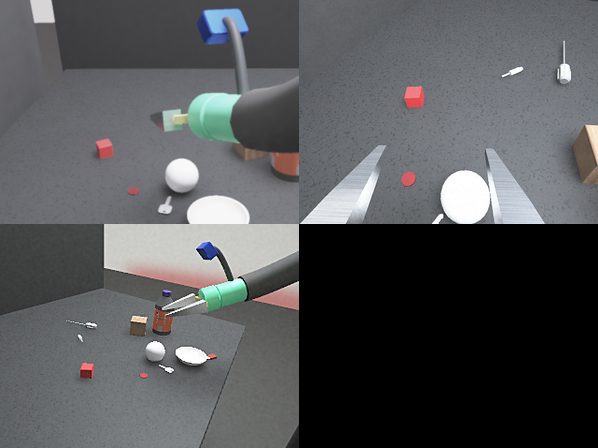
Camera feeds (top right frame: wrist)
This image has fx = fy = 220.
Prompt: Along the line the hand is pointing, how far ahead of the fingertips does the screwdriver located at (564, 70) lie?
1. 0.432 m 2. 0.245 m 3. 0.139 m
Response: 2

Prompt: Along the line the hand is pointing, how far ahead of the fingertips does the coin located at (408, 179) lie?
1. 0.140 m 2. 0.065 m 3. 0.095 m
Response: 3

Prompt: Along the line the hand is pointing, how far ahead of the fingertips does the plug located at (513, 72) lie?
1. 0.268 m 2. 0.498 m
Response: 1

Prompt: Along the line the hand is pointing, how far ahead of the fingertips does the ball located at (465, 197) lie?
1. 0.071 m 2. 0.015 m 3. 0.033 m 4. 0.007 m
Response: 3

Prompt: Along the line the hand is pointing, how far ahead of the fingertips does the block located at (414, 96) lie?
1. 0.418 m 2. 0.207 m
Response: 2

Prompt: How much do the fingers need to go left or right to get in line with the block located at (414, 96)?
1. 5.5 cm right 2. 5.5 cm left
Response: 2

